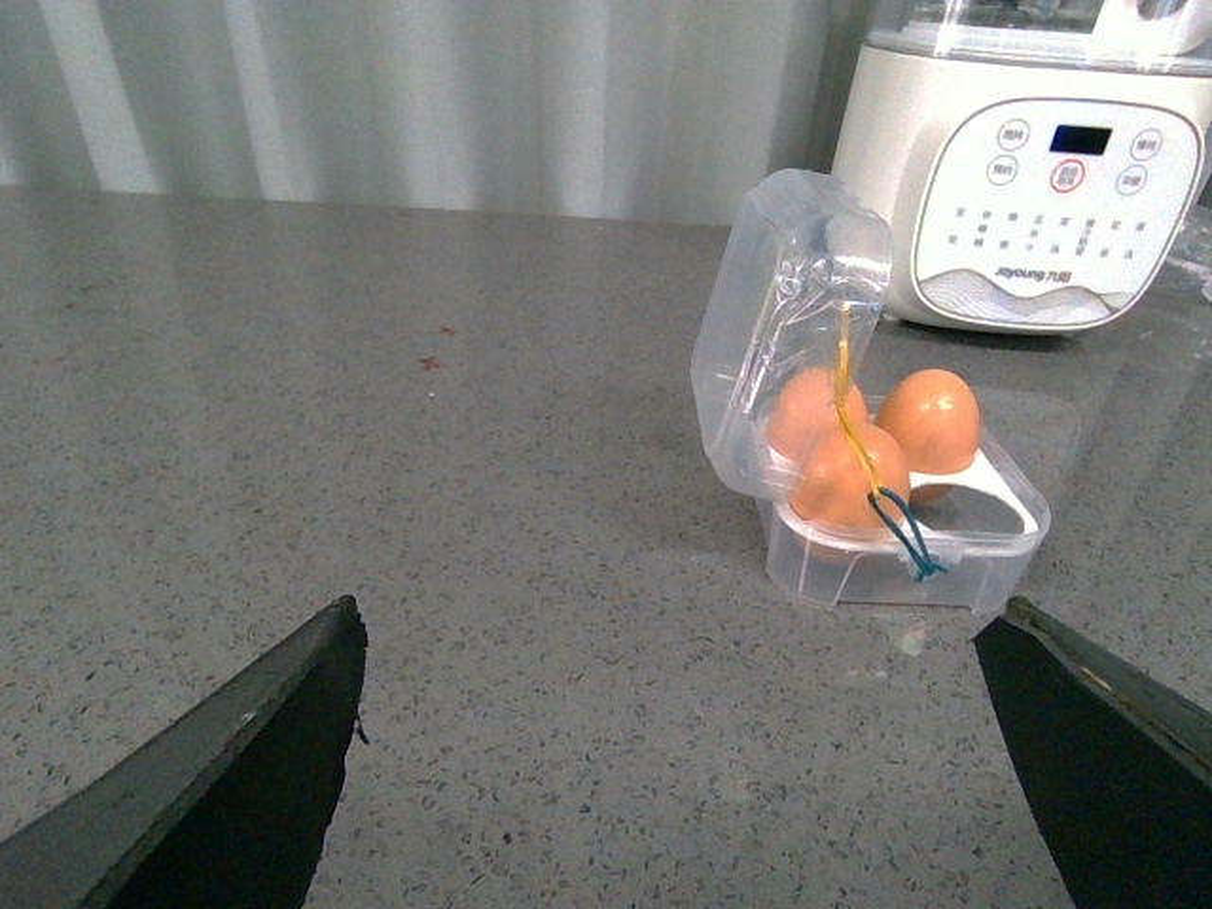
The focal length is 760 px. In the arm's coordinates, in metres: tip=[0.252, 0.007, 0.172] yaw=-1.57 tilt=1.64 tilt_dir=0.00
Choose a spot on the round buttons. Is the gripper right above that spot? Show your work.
Round buttons: pixel (1014, 133)
Spot straight below the gripper: below the picture
Offset right in the picture: about 0.226 m
Offset up in the picture: about 0.385 m
Picture right, in the arm's axes = (cos(yaw), sin(yaw)) = (cos(-1.57), sin(-1.57)) = (0.001, -1.000)
Picture up, in the arm's axes = (-sin(yaw), cos(yaw)) = (1.000, 0.001)
Move = offset right * picture right + offset up * picture up = 0.226 * (0.001, -1.000) + 0.385 * (1.000, 0.001) = (0.385, -0.226) m
Goal = tip + move = (0.252, 0.007) + (0.385, -0.226) = (0.637, -0.219) m
Distance to move = sqrt(0.385^2 + (-0.226)^2) = 0.446 m
Lined up (within 0.02 m)? 0.446 >= 0.02, so no
